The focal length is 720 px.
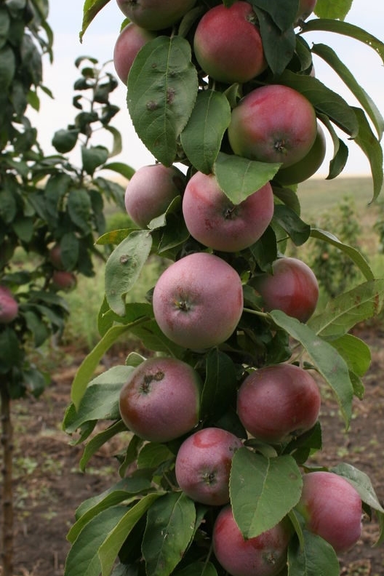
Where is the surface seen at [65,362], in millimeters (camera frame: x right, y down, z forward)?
(-1448, 855, 8308)

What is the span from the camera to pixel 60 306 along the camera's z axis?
3046mm

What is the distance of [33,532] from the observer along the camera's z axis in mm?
4190

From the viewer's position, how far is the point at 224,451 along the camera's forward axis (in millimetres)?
1026

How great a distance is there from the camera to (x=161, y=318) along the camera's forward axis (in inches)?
39.7

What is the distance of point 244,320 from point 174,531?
0.33 m

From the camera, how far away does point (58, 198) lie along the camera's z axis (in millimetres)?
2847

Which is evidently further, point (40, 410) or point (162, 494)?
point (40, 410)

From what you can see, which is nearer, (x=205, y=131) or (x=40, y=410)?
(x=205, y=131)

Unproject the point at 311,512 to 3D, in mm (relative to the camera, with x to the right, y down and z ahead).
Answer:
(177, 331, 1066)

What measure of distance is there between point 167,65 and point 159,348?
1.48ft

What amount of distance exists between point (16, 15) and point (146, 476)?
84.2 inches

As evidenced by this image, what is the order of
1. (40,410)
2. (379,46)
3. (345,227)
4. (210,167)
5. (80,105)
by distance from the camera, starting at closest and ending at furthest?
(210,167)
(379,46)
(80,105)
(40,410)
(345,227)

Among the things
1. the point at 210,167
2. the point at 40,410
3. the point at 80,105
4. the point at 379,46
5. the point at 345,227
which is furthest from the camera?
the point at 345,227

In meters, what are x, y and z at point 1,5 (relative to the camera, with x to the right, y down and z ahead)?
(-0.74, -1.09, 2.76)

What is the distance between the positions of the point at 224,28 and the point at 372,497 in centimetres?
76

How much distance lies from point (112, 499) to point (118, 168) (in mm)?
2019

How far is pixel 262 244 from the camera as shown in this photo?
1.10 meters

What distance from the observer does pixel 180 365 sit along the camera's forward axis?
1.08 m

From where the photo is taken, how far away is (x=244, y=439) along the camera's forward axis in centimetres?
114

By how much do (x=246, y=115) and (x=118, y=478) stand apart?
4.23 meters

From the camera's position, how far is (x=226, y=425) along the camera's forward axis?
3.68 feet

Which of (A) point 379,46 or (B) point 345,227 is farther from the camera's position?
(B) point 345,227
